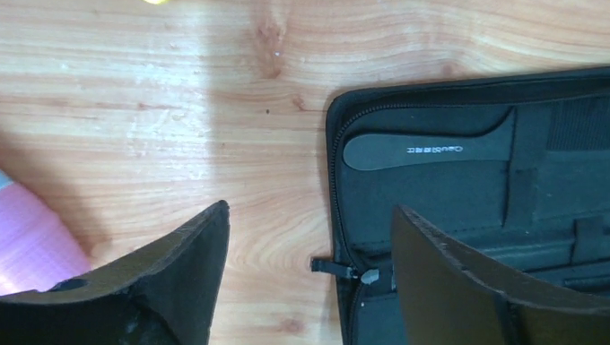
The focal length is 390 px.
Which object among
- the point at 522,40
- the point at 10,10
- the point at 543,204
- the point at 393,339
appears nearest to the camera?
the point at 10,10

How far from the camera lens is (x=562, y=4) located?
19.0 centimetres

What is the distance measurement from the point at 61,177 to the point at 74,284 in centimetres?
14.5

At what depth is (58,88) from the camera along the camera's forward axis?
0.180 meters

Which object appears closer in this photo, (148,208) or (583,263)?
(148,208)

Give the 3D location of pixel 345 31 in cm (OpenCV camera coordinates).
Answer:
(2.0, -6.8, 18.5)

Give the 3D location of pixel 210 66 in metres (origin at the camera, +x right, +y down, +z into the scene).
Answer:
(-0.045, -0.050, 0.184)

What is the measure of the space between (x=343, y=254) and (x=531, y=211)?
11.3cm

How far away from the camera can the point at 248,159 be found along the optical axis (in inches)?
7.99

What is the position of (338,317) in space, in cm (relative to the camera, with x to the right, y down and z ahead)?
(2.1, 9.2, 24.7)

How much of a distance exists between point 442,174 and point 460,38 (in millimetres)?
71

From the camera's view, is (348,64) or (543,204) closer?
(348,64)

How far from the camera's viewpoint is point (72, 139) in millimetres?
189

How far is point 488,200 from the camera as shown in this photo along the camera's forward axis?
21.8 cm

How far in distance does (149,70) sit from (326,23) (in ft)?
0.282

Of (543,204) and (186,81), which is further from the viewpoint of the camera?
(543,204)

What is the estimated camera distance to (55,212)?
202 mm

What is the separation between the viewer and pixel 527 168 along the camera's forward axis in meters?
0.213

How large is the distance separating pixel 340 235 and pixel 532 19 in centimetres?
15.0

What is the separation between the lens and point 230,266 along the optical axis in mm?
225

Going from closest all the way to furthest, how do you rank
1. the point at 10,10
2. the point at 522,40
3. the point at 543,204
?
1. the point at 10,10
2. the point at 522,40
3. the point at 543,204

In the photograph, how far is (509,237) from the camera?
0.228m

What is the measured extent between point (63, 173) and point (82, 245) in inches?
1.66
